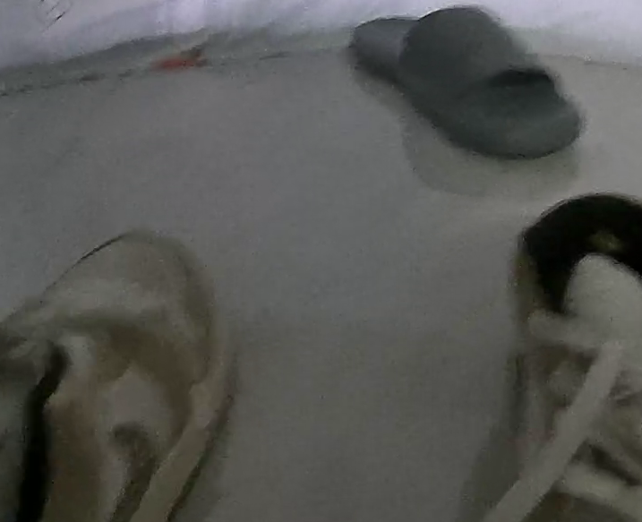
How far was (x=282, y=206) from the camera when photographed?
1.345 ft

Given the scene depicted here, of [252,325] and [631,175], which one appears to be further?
[631,175]

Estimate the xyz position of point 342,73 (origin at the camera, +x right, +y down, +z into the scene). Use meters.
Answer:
(0.022, -0.167, 0.579)

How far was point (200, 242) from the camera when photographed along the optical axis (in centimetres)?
38.4

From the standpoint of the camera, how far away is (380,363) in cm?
30.2

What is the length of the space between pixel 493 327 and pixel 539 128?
187mm

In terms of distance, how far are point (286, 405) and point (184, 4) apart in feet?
1.544

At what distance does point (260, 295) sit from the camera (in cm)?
34.2

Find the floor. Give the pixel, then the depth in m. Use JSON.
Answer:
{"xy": [302, 266], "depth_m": 0.361}

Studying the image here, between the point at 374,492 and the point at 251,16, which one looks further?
the point at 251,16

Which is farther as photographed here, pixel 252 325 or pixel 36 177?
pixel 36 177

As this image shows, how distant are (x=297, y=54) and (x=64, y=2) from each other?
23.6 centimetres

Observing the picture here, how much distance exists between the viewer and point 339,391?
0.289 metres

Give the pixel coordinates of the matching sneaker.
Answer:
(633, 409)

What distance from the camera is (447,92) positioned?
0.460 meters

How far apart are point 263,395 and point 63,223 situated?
208mm

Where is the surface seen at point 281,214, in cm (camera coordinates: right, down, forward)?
(-2.3, -2.8, 40.3)

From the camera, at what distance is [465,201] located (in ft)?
1.335

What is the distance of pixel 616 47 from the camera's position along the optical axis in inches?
24.54
